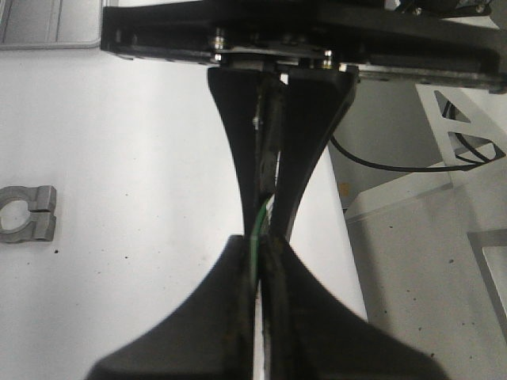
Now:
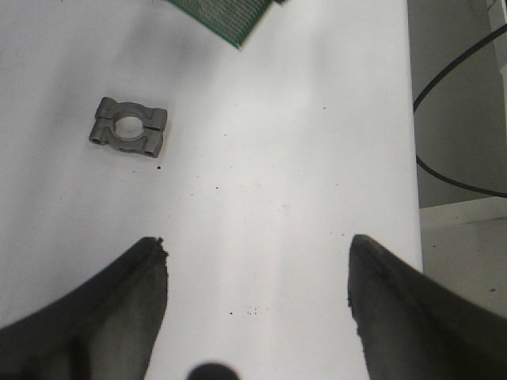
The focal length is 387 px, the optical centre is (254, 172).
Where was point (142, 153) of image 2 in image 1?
[34, 241]
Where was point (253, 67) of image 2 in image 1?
[145, 112]
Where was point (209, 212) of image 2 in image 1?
[122, 287]
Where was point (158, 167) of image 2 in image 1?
[56, 251]
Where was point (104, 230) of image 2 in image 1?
[7, 339]
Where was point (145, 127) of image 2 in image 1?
[30, 210]
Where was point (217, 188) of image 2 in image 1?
[126, 257]
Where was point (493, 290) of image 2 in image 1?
[451, 261]
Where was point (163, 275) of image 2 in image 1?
on the gripper
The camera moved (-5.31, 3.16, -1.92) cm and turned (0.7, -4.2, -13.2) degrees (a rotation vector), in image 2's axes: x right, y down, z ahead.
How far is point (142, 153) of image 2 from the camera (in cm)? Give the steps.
In image 1: (34, 241)
Lens distortion: small
Without the rotation = (34, 241) rotated by (-0.7, 4.2, 13.2) degrees = (60, 196)
Disparity in x = 60 - 142 = -82 px
Pixels from centre = 60 - 254 = -194 px
Depth = (focal length * move right - pixels from centre * move ahead) / disparity = (387 * (-5.31) - (-194) * (-1.92)) / (-82) = (-2054.97 - 372.48) / (-82) = -2427.45 / (-82) = 29.6 cm
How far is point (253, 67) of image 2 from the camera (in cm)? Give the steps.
In image 1: (145, 112)
Lens distortion: small
Without the rotation = (145, 112) rotated by (-0.7, 4.2, 13.2) degrees = (191, 98)
Disparity in x = 191 - 253 = -62 px
Pixels from centre = 191 - 254 = -63 px
Depth = (focal length * move right - pixels from centre * move ahead) / disparity = (387 * (-5.31) - (-63) * (-1.92)) / (-62) = (-2054.97 - 120.96) / (-62) = -2175.93 / (-62) = 35.1 cm
